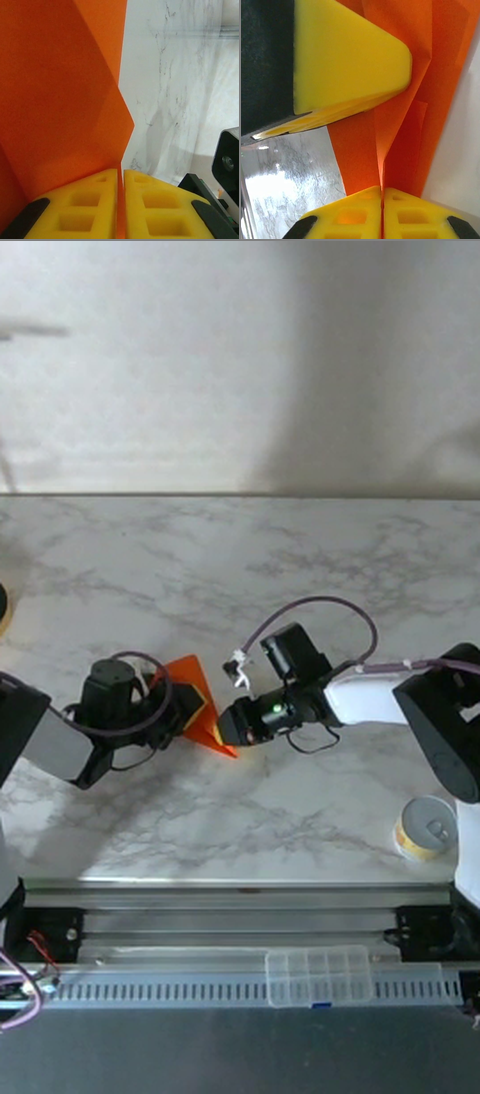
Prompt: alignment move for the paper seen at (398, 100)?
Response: Right 0.6 centimeters, then up 4.5 centimeters.

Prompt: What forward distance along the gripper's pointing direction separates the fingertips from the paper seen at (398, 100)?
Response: ~1.1 centimeters.

